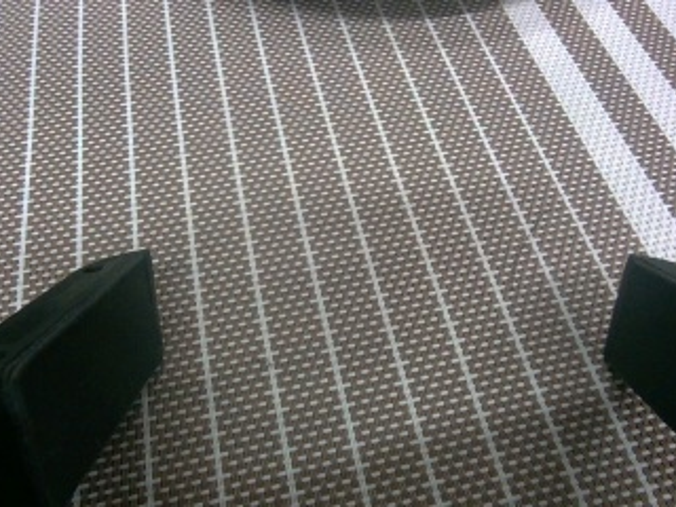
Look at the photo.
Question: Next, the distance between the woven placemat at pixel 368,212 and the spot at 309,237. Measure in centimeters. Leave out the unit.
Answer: 1.5

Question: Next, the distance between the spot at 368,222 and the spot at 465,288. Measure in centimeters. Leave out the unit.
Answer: 2.7

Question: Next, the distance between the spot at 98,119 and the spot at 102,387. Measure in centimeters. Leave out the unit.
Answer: 8.3

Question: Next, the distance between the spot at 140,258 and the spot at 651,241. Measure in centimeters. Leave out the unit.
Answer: 11.1

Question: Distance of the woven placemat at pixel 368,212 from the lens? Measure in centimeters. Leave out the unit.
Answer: 10.9

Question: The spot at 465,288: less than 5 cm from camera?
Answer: No

